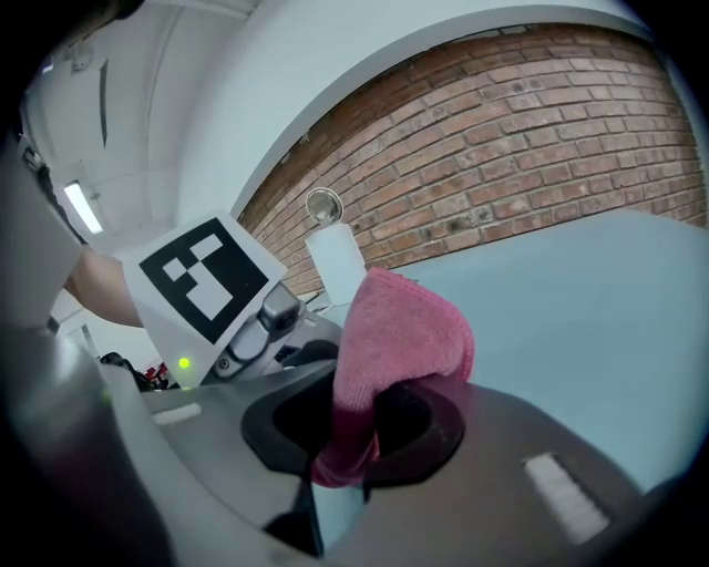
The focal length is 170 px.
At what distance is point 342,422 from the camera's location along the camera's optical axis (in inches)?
2.96

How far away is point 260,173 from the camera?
0.660 m

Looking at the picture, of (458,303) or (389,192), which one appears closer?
(458,303)

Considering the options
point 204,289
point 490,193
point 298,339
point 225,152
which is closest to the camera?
point 204,289

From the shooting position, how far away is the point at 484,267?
309mm

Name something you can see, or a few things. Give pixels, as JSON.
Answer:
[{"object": "small green light", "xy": [181, 362]}]

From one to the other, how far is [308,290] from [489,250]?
2.768ft

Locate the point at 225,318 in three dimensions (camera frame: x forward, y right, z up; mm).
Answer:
(71, -67, -19)

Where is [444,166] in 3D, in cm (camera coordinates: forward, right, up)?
(40.9, 26.1, 33.9)

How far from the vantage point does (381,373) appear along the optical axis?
0.075m

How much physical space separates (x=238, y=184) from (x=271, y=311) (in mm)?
983

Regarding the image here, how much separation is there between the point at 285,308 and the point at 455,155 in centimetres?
58.0

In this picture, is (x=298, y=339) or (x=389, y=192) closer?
(x=298, y=339)

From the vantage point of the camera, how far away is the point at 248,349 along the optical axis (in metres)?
0.085

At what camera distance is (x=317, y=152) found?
58.2 centimetres

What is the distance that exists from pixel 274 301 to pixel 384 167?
1.900ft

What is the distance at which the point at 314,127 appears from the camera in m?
0.540

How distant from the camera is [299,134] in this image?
527 mm
